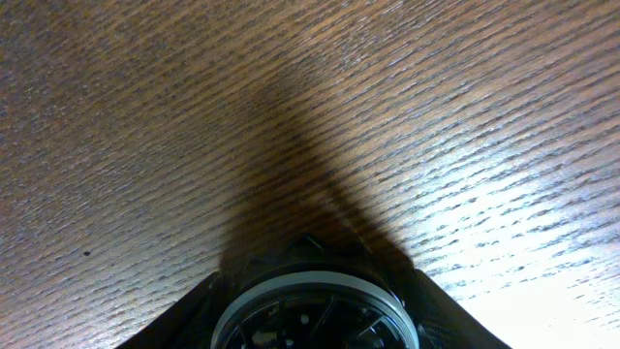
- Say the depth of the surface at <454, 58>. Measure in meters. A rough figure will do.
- 0.08m
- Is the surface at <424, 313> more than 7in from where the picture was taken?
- nope
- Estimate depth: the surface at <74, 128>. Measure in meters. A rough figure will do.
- 0.08m
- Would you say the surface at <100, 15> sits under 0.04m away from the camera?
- nope
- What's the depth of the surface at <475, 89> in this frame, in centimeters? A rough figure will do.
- 8cm
